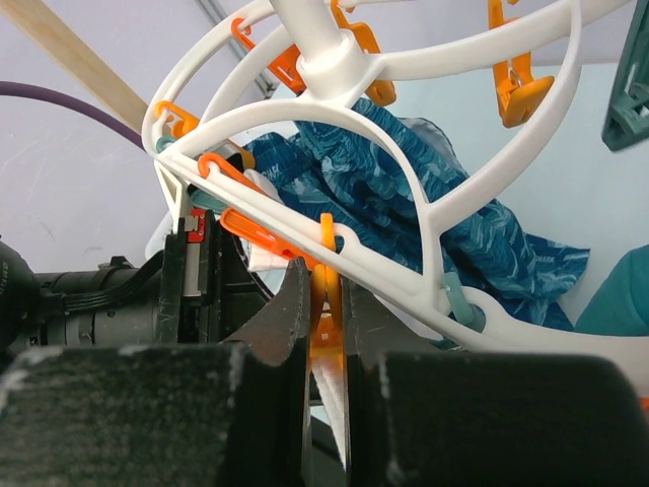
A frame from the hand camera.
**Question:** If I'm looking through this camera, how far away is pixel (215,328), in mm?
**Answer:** 207 millimetres

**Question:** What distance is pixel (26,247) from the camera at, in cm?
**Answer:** 75.9 centimetres

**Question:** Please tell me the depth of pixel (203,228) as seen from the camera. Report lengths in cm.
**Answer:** 22.3 centimetres

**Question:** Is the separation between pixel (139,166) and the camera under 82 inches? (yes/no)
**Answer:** Yes

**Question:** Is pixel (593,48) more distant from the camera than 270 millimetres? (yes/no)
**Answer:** Yes

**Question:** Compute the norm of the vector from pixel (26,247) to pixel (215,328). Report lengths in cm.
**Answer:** 73.4 centimetres

